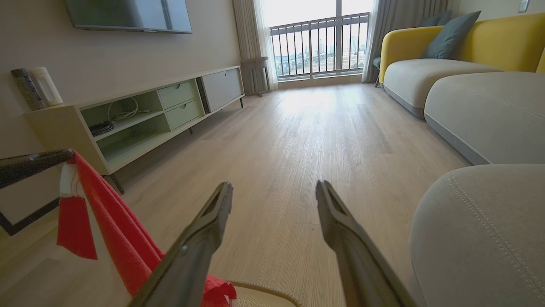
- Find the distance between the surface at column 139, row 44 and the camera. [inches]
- 67 in
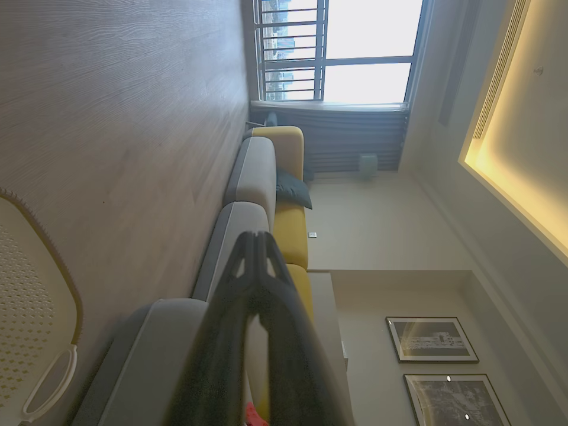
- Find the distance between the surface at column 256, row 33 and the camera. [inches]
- 128 in
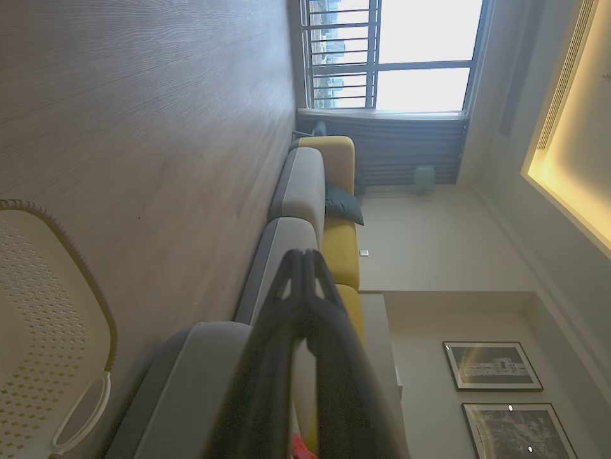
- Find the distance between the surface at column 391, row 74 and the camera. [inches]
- 153 in
